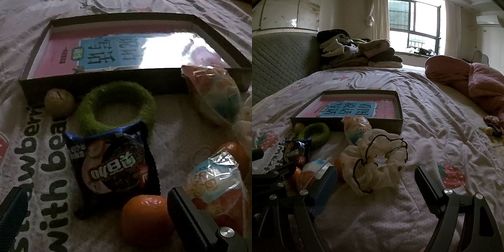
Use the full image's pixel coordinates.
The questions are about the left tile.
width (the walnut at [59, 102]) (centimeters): 3.2
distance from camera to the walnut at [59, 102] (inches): 8.1
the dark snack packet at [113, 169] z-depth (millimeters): 145
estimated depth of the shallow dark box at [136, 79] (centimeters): 21.4
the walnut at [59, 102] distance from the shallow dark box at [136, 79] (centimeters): 8.4
